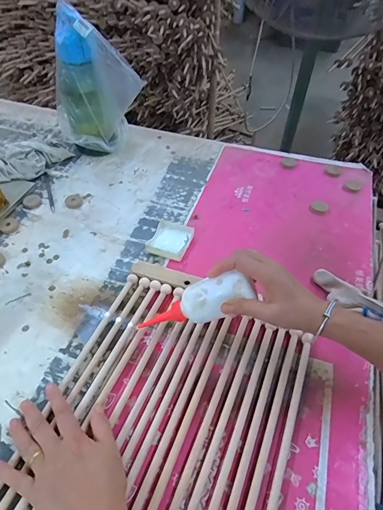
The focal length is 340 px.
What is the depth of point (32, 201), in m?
0.724
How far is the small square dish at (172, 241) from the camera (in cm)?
65.7
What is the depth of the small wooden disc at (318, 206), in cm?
71.4
